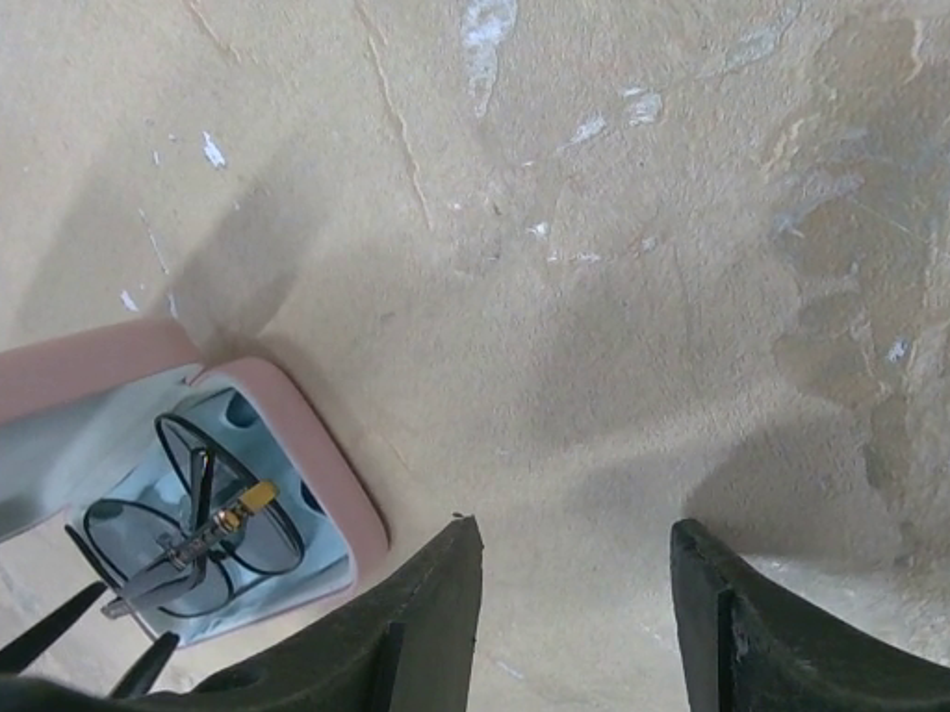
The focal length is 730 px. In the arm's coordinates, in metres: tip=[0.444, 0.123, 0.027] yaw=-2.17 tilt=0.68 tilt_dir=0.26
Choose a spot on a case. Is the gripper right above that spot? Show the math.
Case: at (69, 406)
Where the gripper would land: (605, 506)
Offset right in the picture ≈ -0.106 m
Offset up in the picture ≈ 0.020 m
Picture right, in the arm's axes = (cos(yaw), sin(yaw)) = (cos(-2.17), sin(-2.17)) = (-0.564, -0.826)
Picture up, in the arm's axes = (-sin(yaw), cos(yaw)) = (0.826, -0.564)
Move = offset right × picture right + offset up × picture up = -0.106 × (-0.564, -0.826) + 0.020 × (0.826, -0.564) = (0.076, 0.076) m
Target = tip + move = (0.444, 0.123) + (0.076, 0.076) = (0.520, 0.199) m
Distance to move = √(0.076² + 0.076²) = 0.107 m
Lined up (within 0.02 m)? 0.107 ≥ 0.02, so no
